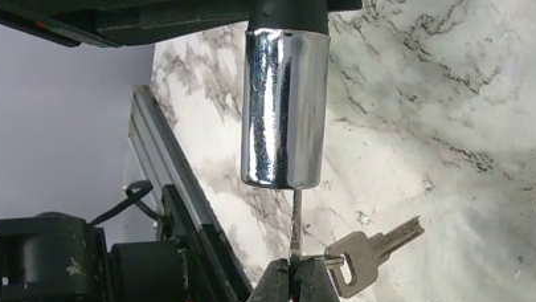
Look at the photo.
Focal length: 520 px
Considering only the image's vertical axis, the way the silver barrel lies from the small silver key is up.
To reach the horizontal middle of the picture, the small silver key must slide left.
